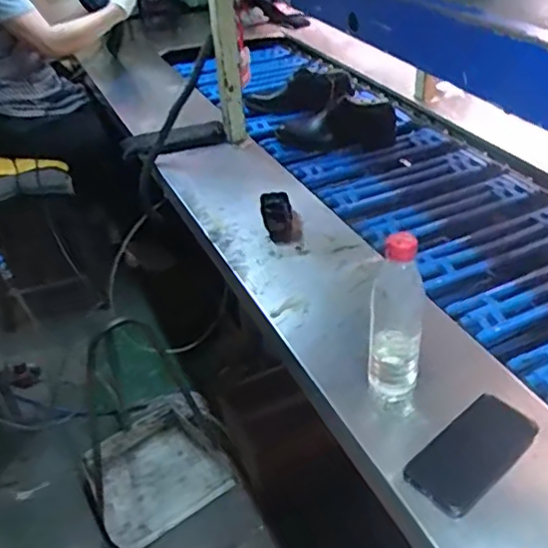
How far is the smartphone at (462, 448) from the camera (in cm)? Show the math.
Edges: (428, 499), (517, 409)
True size across the view ≈ 14.3 cm
Size in the image = sqrt((517 - 428)^2 + (499 - 409)^2) = 127 px
Focal length ≈ 620 px
Depth = focal length * true size / size in the image = 620 * 14.3 / 127 = 69.8 cm
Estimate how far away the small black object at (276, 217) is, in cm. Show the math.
Edges: (271, 192), (284, 243)
True size across the view ≈ 9.7 cm
Size in the image = sqrt((284 - 271)^2 + (243 - 192)^2) = 53 px
Depth = focal length * true size / size in the image = 620 * 9.7 / 53 = 113.5 cm
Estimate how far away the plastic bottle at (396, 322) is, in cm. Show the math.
Edges: (407, 231), (398, 412)
True size across the view ≈ 21.3 cm
Size in the image = sqrt((407 - 398)^2 + (412 - 231)^2) = 181 px
Depth = focal length * true size / size in the image = 620 * 21.3 / 181 = 73.0 cm
